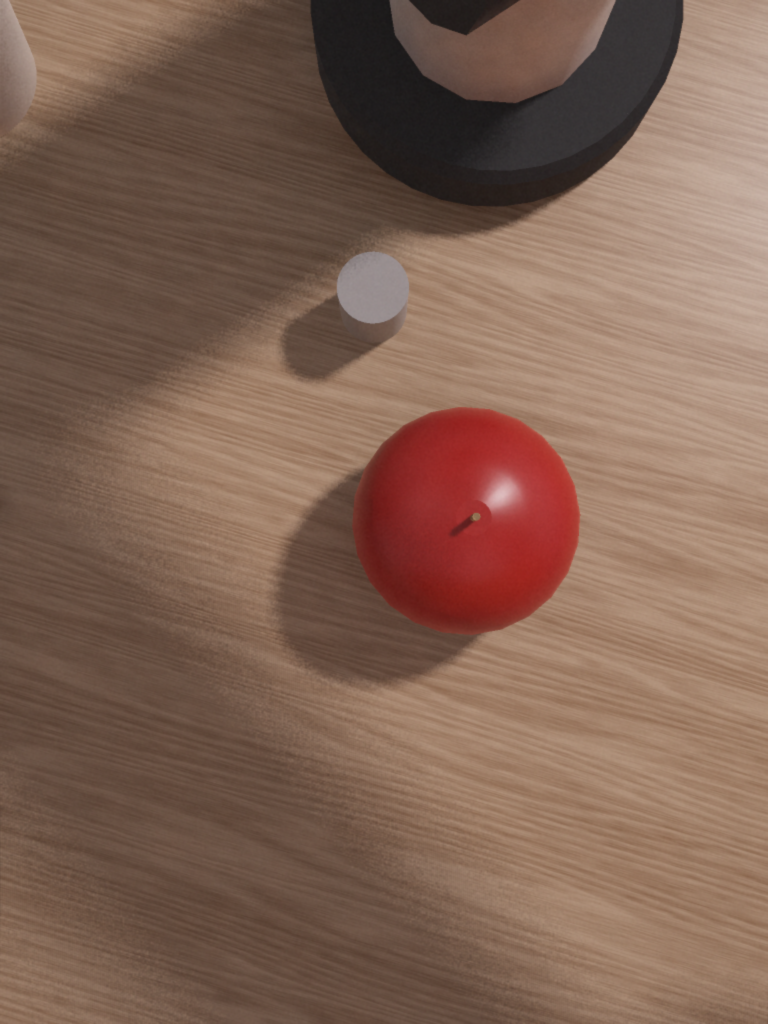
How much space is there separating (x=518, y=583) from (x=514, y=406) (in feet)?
0.325

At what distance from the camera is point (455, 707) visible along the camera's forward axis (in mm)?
445

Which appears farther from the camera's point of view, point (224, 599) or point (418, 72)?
point (224, 599)

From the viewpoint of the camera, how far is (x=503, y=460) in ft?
1.234

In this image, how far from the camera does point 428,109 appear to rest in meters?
0.419

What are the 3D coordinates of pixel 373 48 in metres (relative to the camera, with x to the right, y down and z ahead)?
(-0.004, -0.176, 0.419)

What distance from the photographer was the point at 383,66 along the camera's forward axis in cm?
41.9

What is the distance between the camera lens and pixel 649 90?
0.419 meters

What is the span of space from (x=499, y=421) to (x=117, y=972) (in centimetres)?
26.7

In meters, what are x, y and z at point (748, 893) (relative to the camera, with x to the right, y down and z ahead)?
(0.146, 0.153, 0.443)

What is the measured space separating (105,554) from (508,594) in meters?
0.170

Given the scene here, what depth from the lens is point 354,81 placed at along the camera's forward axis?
419 millimetres

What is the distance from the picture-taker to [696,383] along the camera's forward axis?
0.450 m

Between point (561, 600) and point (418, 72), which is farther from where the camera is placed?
point (561, 600)

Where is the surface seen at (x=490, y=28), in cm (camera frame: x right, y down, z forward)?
(3.5, -15.8, 36.1)

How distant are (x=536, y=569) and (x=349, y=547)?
0.314 ft

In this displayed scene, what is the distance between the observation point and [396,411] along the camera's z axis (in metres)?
0.450

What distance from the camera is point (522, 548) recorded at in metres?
0.374

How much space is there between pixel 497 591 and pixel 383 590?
1.70 inches

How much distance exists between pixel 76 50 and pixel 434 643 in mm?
285

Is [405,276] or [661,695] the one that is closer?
[405,276]
